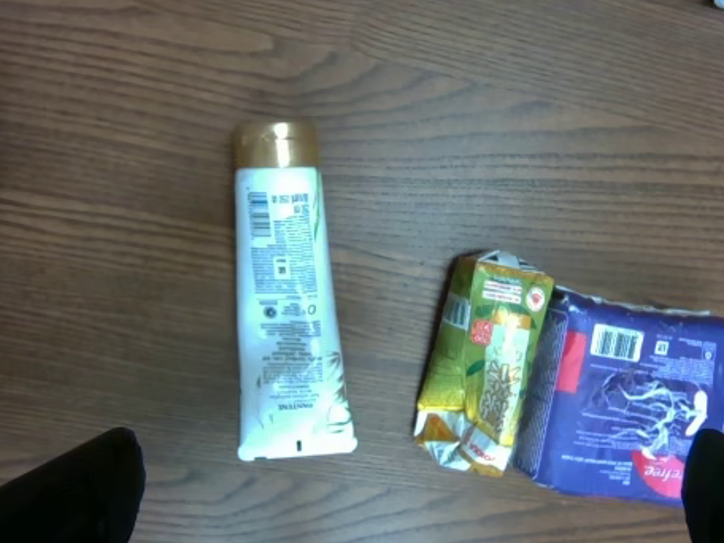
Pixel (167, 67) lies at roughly 0.328 metres from the camera.
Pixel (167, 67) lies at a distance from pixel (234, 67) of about 0.040 metres.
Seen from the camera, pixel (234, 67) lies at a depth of 0.330 metres.
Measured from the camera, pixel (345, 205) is 0.341 metres away.
